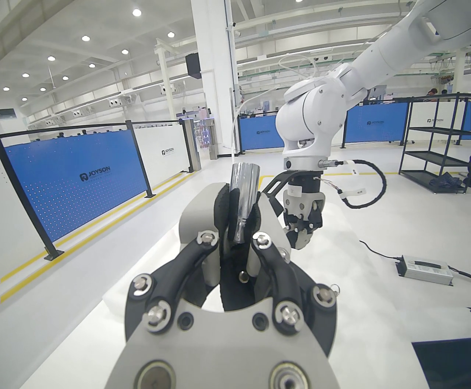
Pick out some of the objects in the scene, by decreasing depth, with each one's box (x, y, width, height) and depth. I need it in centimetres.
blue partition panel: [240, 116, 44, 35]; 515.3 cm
black speaker: [185, 53, 17, 26]; 472.3 cm
white partition panel: [332, 126, 12, 20]; 470.1 cm
blue partition panel: [346, 103, 61, 40]; 415.2 cm
white partition panel: [134, 124, 56, 63]; 322.4 cm
blue partition panel: [6, 130, 140, 111]; 180.2 cm

